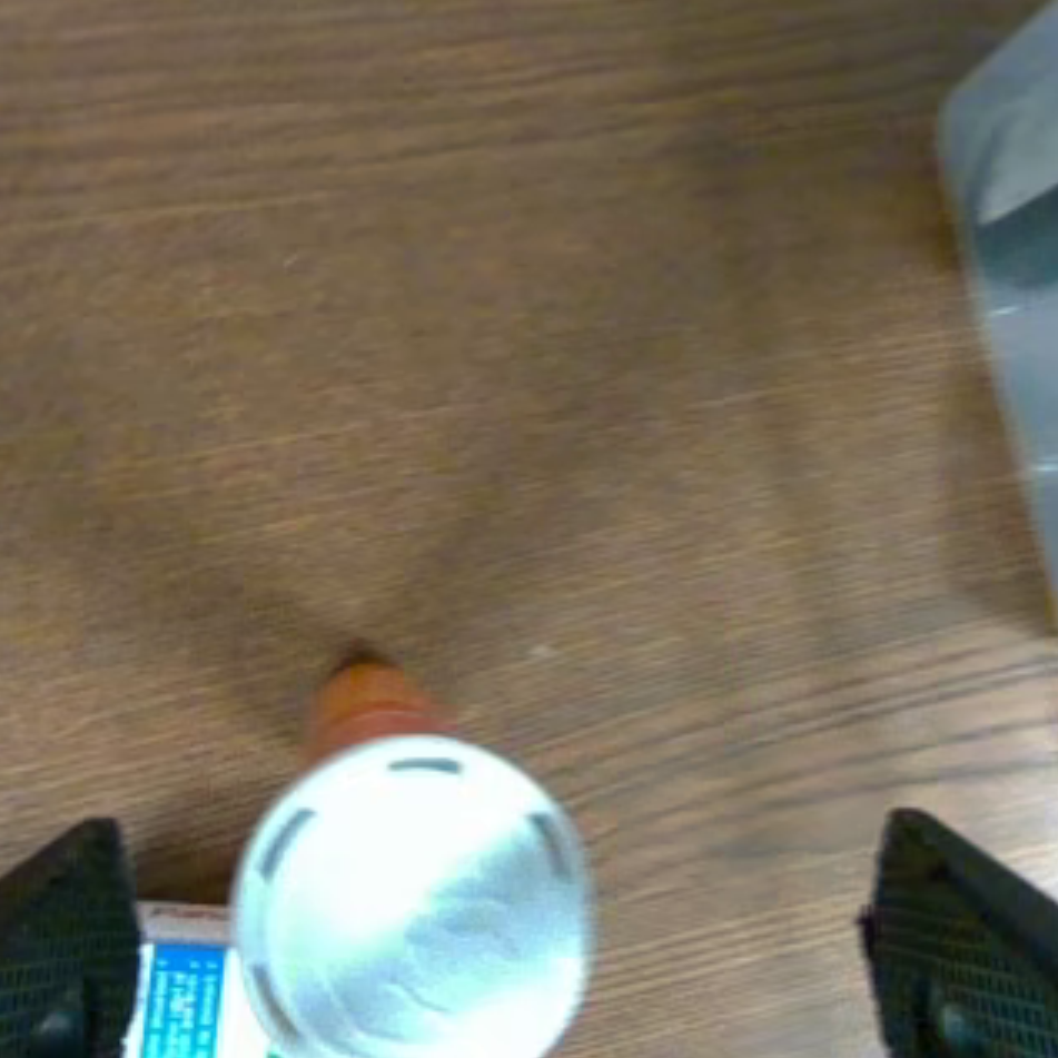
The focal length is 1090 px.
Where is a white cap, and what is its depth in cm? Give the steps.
Location: (412, 919)
Opposite edges: (235, 914), (589, 914)
Size in the image = 589 − 235 = 354 px
Real size ≈ 3.3 cm
Depth = focal length × real size / size in the image = 1090 × 3.3 / 354 = 10.2 cm
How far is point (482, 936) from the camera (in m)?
0.103
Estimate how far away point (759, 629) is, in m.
0.252
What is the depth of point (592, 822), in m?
0.243
